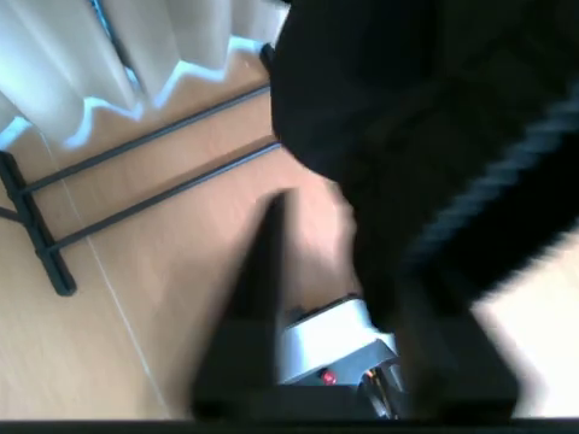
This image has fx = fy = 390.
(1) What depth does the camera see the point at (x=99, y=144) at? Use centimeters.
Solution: Around 108.3 cm.
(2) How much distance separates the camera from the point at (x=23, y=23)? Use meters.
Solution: Maybe 0.741 m.
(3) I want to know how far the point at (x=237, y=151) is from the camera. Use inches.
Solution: Around 44.6 in.
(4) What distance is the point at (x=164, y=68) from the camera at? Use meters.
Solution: Roughly 1.044 m.
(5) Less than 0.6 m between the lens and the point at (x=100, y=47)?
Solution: no
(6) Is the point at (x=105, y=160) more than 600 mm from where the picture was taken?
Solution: yes
